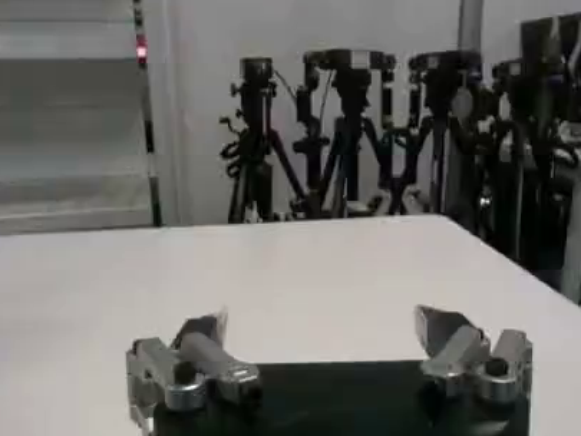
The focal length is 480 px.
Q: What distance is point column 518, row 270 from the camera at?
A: Depth: 53.3 centimetres.
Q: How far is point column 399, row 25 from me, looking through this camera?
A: I'd say 170.3 centimetres.
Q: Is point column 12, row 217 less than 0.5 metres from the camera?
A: no
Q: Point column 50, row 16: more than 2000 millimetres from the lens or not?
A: no
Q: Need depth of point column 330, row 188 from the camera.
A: It's 133.1 centimetres away.
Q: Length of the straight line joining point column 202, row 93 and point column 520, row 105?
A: It's about 100.1 centimetres.
